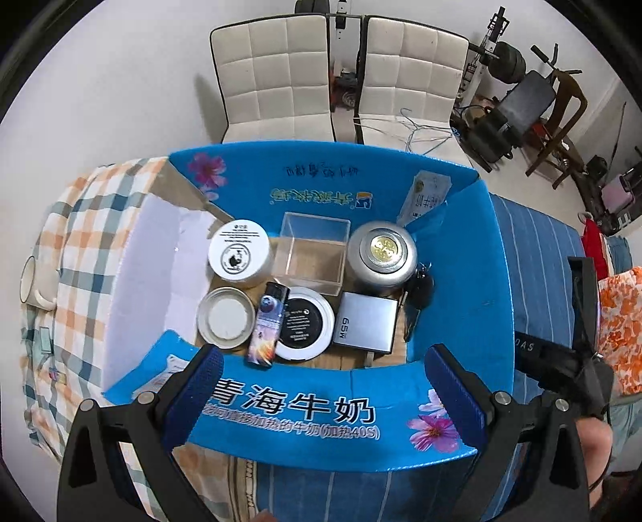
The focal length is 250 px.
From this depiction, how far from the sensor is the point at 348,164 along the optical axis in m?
0.214

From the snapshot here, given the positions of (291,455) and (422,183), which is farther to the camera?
(422,183)

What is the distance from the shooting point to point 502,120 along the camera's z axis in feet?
3.215

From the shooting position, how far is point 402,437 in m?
0.147

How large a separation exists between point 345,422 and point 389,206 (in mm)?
211

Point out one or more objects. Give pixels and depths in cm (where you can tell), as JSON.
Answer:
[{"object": "grey charger", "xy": [367, 321], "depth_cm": 22.9}, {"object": "blue carton", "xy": [454, 257], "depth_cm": 21.9}, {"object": "round tin", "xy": [383, 255], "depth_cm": 22.3}, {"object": "clear box", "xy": [313, 251]}]

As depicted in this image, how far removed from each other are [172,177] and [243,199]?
87 millimetres

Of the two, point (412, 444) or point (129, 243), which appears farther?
point (129, 243)

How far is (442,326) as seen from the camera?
21.7 centimetres

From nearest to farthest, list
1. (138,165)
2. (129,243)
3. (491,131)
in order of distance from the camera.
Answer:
(129,243) → (138,165) → (491,131)

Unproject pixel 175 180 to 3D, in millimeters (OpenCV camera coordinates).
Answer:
(-160, -101, 219)

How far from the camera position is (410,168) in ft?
0.682

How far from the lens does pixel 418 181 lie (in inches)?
8.58

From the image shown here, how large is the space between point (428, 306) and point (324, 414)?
150mm

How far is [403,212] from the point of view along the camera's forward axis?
25.0 centimetres

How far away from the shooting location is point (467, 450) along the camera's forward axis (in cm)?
12.2

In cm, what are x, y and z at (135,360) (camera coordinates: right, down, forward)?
(-18.4, 8.6, 17.9)

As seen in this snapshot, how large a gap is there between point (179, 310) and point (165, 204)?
0.390ft
